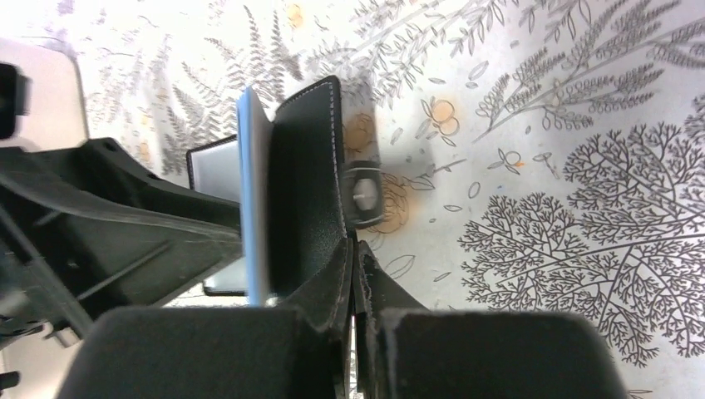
In three-dimensional space, how far apart are point column 14, row 216 and point column 388, row 128 in millimetres? 173
Depth order question: does point column 14, row 216 come after point column 561, row 38 going away from the camera? Yes
Camera distance of point column 594, row 291 in millimetres? 133
